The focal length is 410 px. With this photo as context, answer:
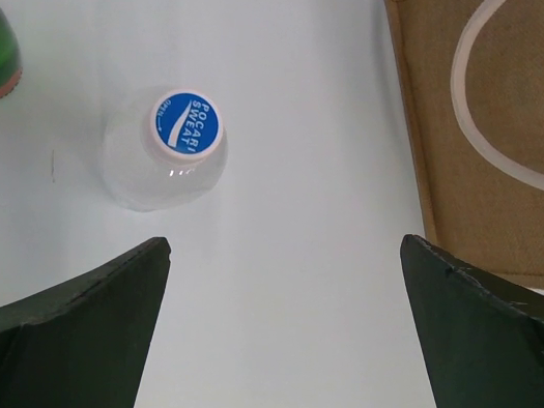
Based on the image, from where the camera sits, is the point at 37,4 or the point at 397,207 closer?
the point at 37,4

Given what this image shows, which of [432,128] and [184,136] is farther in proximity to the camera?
[432,128]

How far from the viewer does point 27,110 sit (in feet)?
1.04

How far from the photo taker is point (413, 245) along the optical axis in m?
0.14

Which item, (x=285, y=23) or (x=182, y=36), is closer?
(x=182, y=36)

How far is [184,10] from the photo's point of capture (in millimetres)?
367

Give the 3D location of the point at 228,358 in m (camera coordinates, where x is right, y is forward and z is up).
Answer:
(-0.040, 0.375, -0.142)

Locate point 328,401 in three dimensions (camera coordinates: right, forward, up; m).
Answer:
(0.058, 0.413, -0.202)

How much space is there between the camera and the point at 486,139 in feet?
1.16

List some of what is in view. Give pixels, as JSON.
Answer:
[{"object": "clear beverage bottle", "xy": [185, 122]}]

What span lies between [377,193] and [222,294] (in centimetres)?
20.1

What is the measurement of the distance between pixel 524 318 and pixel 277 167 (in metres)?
0.33

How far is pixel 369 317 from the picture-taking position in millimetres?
436

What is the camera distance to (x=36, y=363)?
75 millimetres

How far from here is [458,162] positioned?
0.41 meters

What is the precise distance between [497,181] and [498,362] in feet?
1.10

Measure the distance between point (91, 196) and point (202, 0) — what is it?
0.671ft

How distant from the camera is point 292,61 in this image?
1.339 feet
